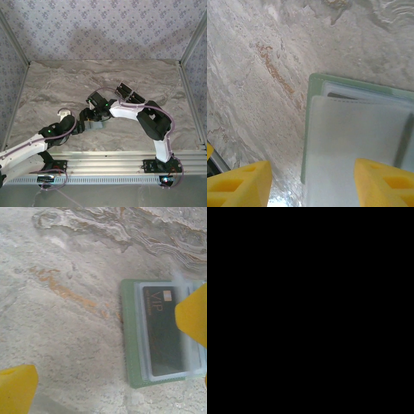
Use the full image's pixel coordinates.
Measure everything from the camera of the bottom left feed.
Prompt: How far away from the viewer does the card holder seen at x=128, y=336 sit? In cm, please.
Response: 16.0

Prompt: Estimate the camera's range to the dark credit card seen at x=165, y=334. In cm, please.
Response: 15.9

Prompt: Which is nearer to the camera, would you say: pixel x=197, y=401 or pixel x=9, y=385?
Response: pixel x=9, y=385

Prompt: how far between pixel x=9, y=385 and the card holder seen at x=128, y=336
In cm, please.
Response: 10.6

